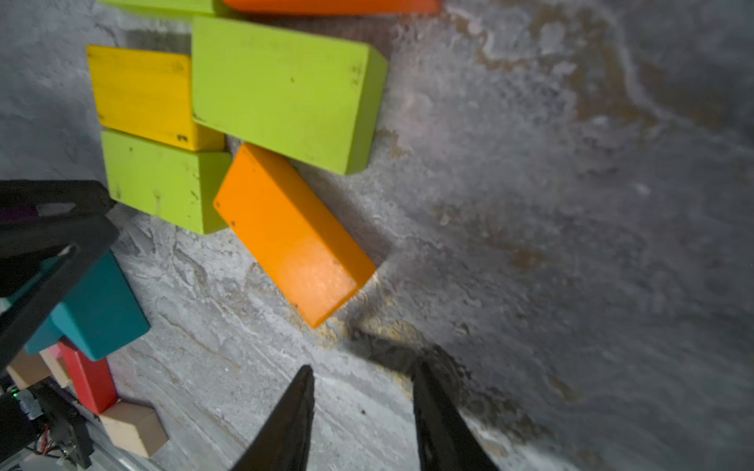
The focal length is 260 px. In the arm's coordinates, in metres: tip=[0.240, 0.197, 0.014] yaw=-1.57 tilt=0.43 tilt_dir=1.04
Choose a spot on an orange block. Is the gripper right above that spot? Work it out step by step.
Orange block: at (315, 262)
Spot straight below the gripper: (375, 363)
Offset right in the image: about -0.015 m
Offset up in the image: about 0.042 m
Image right, in the arm's axes = (cos(yaw), sin(yaw)) = (cos(-1.57), sin(-1.57)) = (0.001, -1.000)
Image up, in the arm's axes = (-sin(yaw), cos(yaw)) = (1.000, 0.001)
Move = offset right * image right + offset up * image up = -0.015 * (0.001, -1.000) + 0.042 * (1.000, 0.001) = (0.042, 0.015) m
Goal = tip + move = (0.240, 0.197) + (0.042, 0.015) = (0.282, 0.212) m
Distance to move = sqrt(0.042^2 + 0.015^2) = 0.045 m
Lined up (within 0.02 m)? 0.045 >= 0.02, so no
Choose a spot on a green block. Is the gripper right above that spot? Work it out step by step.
Green block: at (289, 89)
Spot straight below the gripper: (375, 363)
Offset right in the image: about -0.021 m
Offset up in the image: about 0.089 m
Image right, in the arm's axes = (cos(yaw), sin(yaw)) = (cos(-1.57), sin(-1.57)) = (0.001, -1.000)
Image up, in the arm's axes = (-sin(yaw), cos(yaw)) = (1.000, 0.001)
Move = offset right * image right + offset up * image up = -0.021 * (0.001, -1.000) + 0.089 * (1.000, 0.001) = (0.089, 0.021) m
Goal = tip + move = (0.240, 0.197) + (0.089, 0.021) = (0.329, 0.218) m
Distance to move = sqrt(0.089^2 + 0.021^2) = 0.091 m
Lined up (within 0.02 m)? 0.091 >= 0.02, so no
